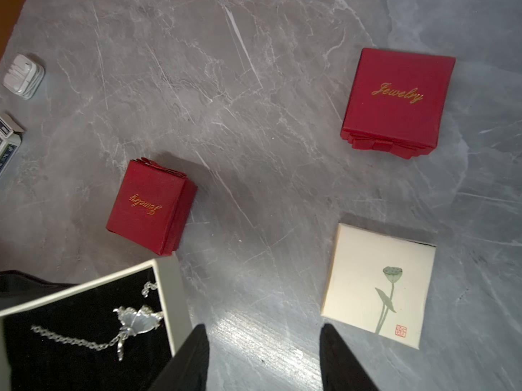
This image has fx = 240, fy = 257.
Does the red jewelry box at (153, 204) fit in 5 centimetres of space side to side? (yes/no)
no
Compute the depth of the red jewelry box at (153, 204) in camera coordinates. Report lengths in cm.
28.0 centimetres from the camera.
